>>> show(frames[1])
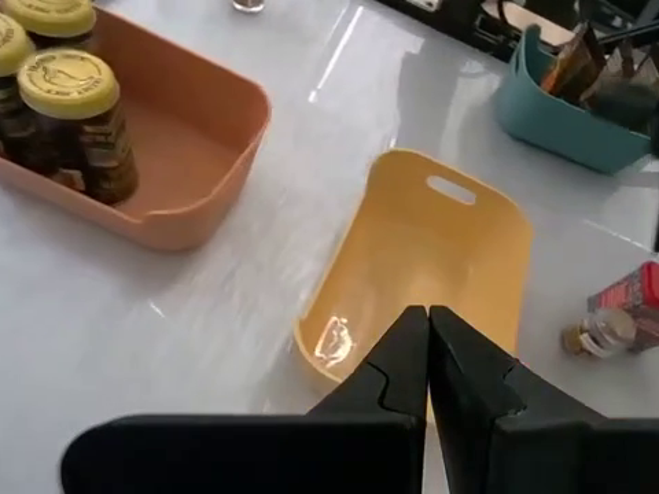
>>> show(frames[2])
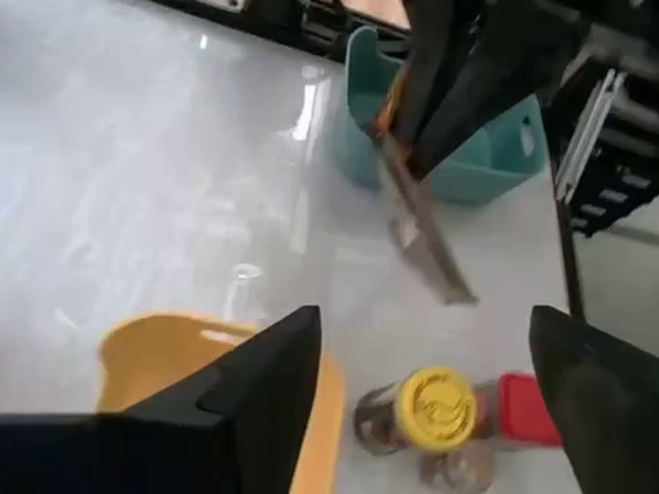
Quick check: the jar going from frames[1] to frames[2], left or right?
Right.
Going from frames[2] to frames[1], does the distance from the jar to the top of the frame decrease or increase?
Decrease.
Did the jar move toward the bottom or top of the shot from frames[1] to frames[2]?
Bottom.
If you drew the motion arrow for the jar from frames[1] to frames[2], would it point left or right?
Right.
